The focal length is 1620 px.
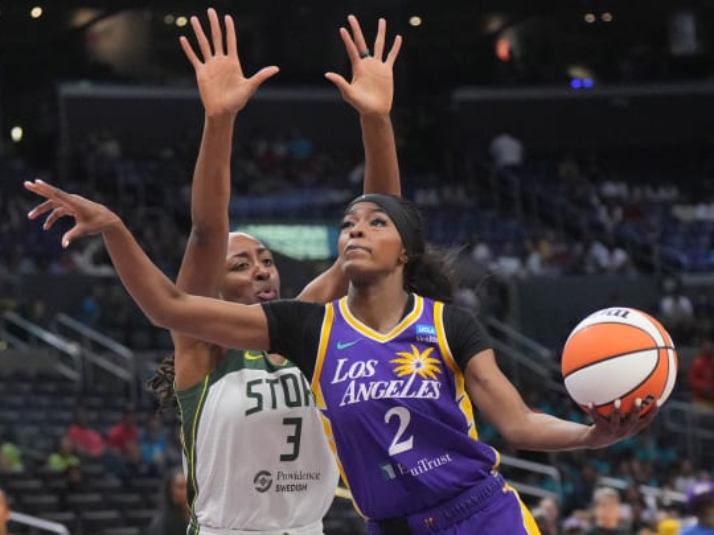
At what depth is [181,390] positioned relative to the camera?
5.91 metres

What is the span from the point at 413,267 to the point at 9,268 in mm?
19474

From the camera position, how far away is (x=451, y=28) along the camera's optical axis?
1449 inches

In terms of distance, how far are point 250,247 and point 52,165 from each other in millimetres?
25427

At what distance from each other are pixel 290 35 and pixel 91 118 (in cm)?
534

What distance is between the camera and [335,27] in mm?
34344

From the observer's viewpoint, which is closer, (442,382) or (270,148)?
(442,382)

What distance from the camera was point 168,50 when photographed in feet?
117

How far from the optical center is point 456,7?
35.4 meters

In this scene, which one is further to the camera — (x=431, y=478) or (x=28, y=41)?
(x=28, y=41)

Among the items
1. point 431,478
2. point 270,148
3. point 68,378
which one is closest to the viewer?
point 431,478

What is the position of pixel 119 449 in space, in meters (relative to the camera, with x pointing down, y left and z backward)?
(1.97, 2.56, -17.37)

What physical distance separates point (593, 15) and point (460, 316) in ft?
109

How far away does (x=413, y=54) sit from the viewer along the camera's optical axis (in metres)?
36.0

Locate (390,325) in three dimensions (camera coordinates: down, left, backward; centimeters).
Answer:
(18, -11, -513)

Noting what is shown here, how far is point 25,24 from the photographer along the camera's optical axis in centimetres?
3407

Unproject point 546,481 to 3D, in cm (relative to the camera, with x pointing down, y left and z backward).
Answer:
(235, -208, -1781)

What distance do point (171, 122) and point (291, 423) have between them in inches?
1092

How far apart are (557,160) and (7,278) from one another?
545 inches

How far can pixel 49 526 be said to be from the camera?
1363 cm

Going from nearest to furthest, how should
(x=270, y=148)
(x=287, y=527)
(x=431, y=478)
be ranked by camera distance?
1. (x=431, y=478)
2. (x=287, y=527)
3. (x=270, y=148)

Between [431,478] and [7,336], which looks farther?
[7,336]

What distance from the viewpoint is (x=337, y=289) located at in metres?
6.25
